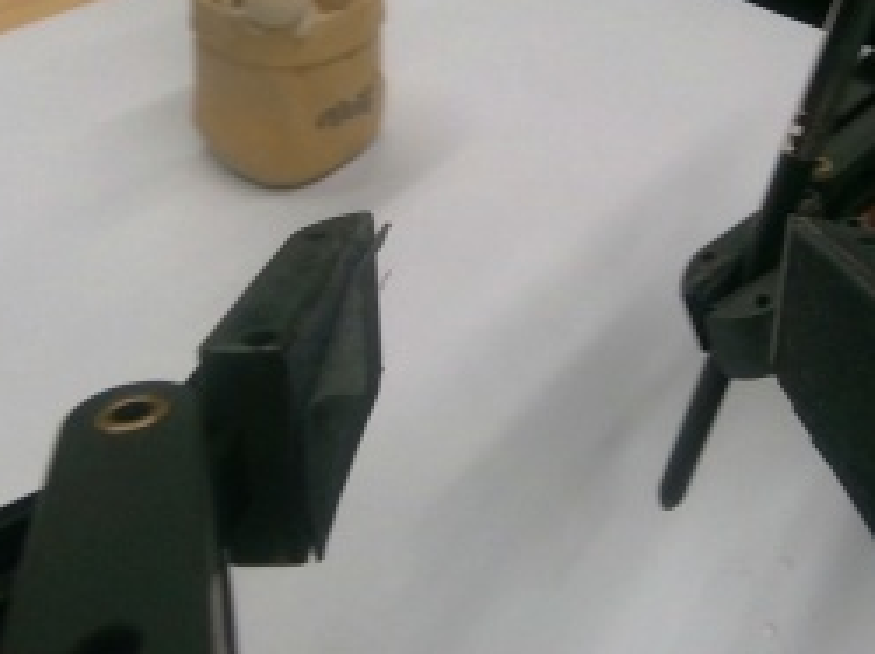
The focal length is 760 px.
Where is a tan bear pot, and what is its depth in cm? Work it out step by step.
Pixel: (288, 96)
Edge pixels: (197, 64), (379, 64)
Size in pixels = 379 - 197 = 182 px
Physical size ≈ 7.4 cm
Depth = focal length * physical size / size in pixels = 760 * 7.4 / 182 = 30.9 cm
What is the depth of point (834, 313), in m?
0.089
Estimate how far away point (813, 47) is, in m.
0.510
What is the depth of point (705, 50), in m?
0.483
